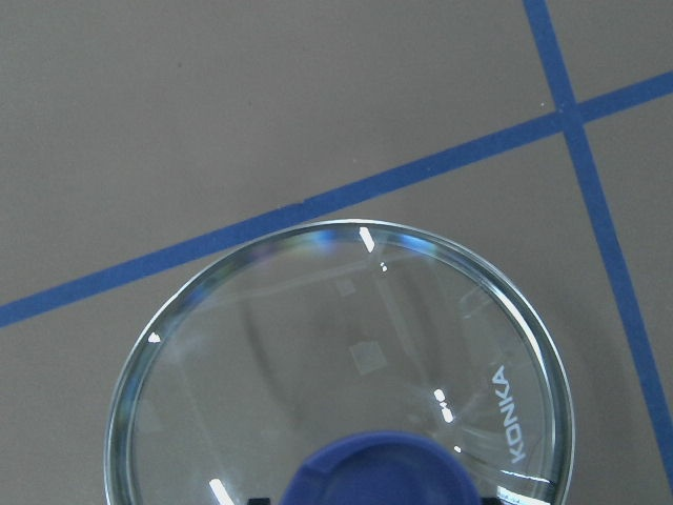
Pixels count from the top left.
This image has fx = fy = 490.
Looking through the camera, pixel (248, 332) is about 22.4 centimeters away.
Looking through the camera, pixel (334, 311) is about 22.5 centimeters away.
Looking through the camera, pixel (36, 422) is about 24.2 centimeters away.
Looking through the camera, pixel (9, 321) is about 23.7 centimeters away.
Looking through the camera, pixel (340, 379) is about 22.6 centimeters away.
